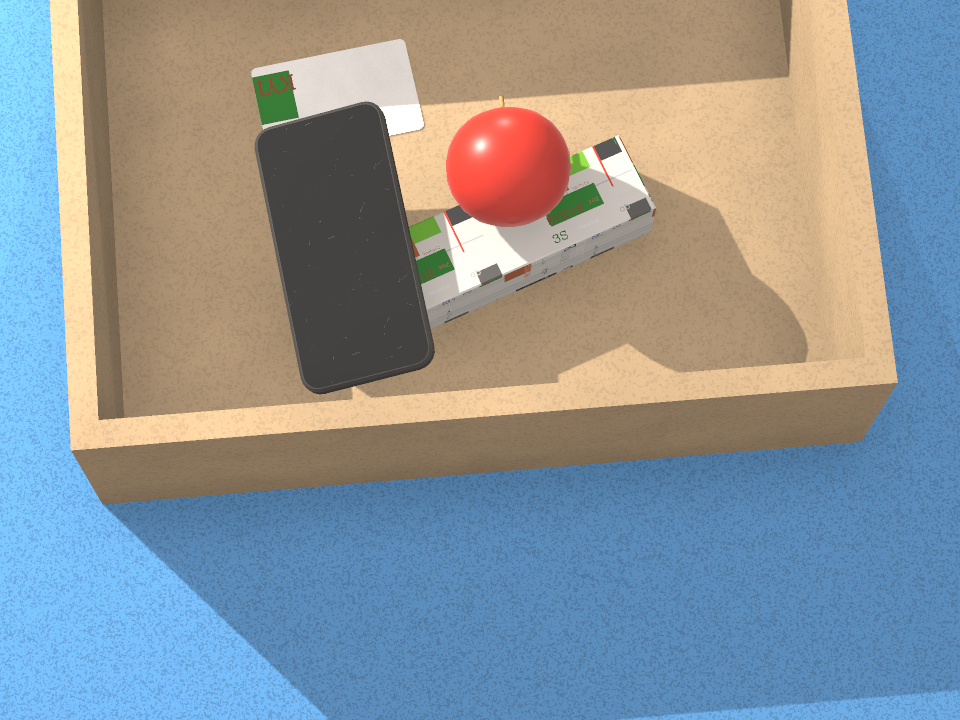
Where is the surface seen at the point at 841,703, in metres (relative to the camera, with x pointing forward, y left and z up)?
(1.357, -0.186, -0.177)

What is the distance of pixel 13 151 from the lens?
1433 millimetres

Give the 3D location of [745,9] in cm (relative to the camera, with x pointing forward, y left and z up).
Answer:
(145.7, -14.6, 19.3)

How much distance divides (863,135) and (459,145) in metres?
0.202

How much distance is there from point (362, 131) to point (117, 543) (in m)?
0.249

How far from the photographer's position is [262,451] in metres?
1.301

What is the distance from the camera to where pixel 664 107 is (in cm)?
144.1

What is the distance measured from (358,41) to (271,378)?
197 mm

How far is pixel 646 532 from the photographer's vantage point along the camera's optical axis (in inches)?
54.34

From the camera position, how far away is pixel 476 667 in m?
1.360

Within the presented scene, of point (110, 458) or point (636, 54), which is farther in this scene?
point (636, 54)

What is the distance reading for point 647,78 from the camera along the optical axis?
1445 mm

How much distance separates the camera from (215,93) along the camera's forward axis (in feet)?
4.726

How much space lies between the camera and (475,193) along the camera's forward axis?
4.364 ft

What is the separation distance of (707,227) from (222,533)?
30.7cm

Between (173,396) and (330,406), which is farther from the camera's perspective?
(173,396)

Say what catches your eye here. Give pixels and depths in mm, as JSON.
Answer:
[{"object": "card", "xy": [341, 86], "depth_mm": 1441}]

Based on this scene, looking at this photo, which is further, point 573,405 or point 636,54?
point 636,54
